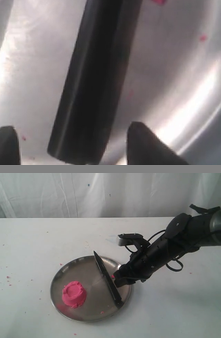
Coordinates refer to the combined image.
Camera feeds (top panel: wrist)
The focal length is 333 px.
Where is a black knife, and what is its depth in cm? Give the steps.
Pixel: (102, 55)
Endpoints: (76, 40), (129, 52)
Size in the image = √((129 - 76)² + (52 - 40)²) = 54 px
Actual size ≈ 2.9 cm
Distance from the camera = focal length · actual size / size in the image = 333 · 2.9 / 54 = 17.9 cm
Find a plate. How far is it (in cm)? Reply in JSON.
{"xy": [187, 102], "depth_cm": 16.1}
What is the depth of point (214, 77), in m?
0.158
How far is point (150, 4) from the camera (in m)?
0.171
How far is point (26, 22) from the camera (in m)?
0.197
